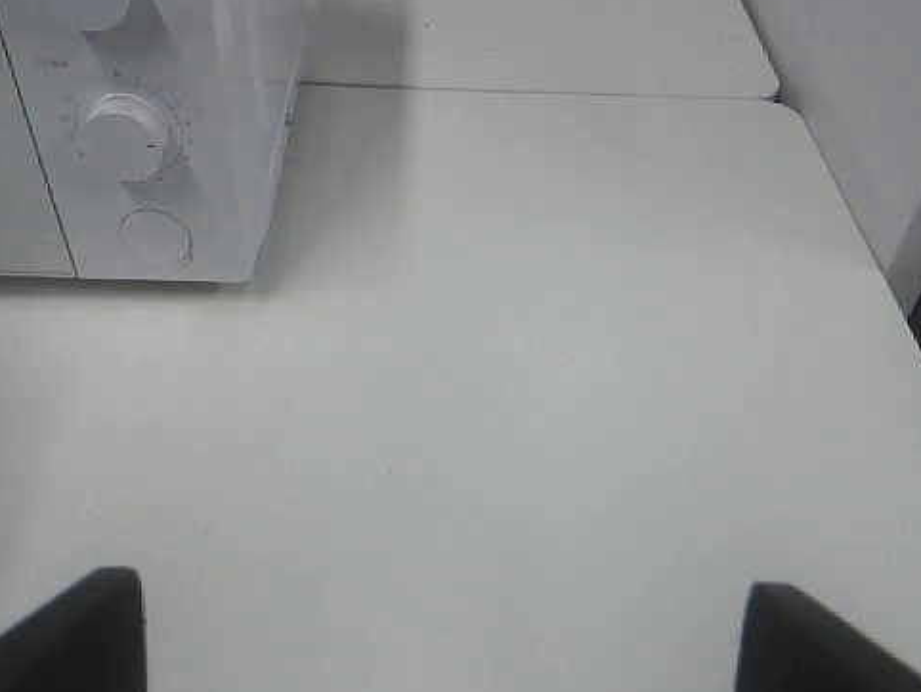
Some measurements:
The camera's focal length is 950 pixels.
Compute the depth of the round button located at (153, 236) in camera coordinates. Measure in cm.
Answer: 49.3 centimeters
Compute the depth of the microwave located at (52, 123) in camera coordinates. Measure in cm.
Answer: 44.7 centimeters
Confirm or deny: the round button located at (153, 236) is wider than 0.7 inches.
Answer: yes
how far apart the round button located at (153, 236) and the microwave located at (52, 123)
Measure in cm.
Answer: 7.1 centimeters
